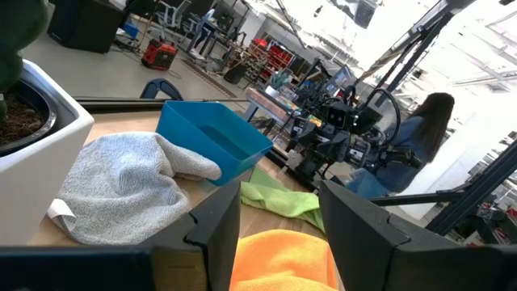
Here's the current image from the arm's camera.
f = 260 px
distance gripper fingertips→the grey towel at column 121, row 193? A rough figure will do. approx. 27 centimetres
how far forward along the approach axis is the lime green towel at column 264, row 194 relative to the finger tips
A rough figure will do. approx. 36 centimetres
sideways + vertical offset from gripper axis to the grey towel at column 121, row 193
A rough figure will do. left: 18 centimetres, then down: 10 centimetres
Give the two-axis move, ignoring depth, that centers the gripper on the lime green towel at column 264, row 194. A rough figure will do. left: 0 centimetres, then down: 21 centimetres
